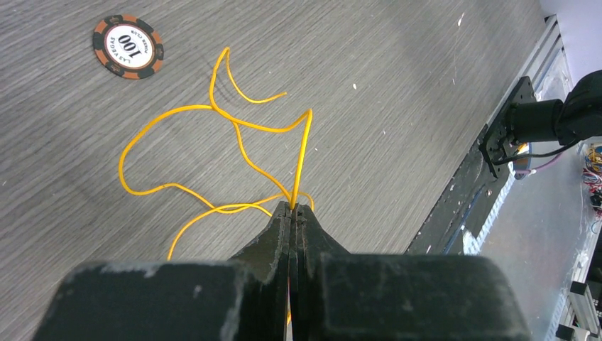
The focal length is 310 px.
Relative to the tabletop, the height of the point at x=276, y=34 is zero inches.
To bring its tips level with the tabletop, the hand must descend four inches.
